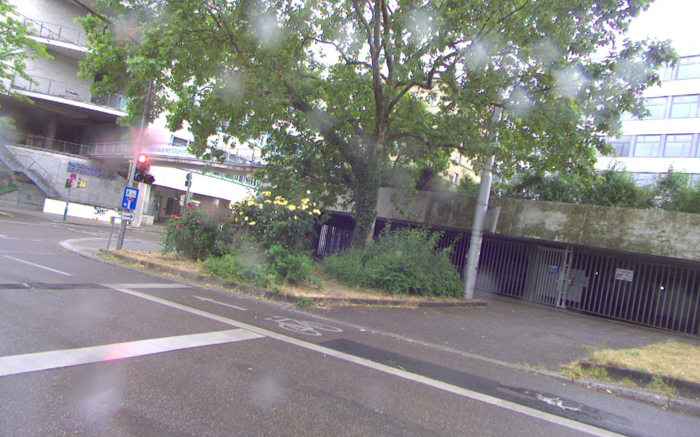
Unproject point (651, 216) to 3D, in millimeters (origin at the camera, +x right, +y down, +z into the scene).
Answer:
(10723, -73, 15915)

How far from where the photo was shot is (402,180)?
69.6 feet

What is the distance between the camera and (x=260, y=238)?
11.4 metres

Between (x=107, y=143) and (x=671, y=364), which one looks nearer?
(x=671, y=364)

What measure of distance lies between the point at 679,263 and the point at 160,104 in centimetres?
2006

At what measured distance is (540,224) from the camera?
18264 mm

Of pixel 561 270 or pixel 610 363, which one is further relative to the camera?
pixel 561 270

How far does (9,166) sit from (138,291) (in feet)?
120

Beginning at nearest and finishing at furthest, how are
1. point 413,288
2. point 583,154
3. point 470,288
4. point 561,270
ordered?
point 583,154
point 413,288
point 470,288
point 561,270

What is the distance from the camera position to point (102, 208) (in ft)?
121

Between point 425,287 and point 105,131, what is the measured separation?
41.0 metres

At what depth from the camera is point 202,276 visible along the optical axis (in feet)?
36.7

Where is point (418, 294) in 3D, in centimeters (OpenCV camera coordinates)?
(206, 217, 1344)

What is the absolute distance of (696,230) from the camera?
14973mm

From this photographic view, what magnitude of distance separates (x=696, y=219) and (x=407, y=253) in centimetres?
990

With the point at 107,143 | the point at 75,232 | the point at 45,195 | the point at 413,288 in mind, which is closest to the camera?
the point at 413,288

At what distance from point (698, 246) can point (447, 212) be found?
9529mm

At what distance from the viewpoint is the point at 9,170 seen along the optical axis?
3829 cm

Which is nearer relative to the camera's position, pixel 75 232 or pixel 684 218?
pixel 684 218

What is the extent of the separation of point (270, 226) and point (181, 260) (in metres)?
4.32

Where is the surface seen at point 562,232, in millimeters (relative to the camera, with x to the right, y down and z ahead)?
(8357, 544, 17645)

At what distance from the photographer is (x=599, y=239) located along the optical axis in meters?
16.7

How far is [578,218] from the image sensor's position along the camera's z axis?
57.3 feet
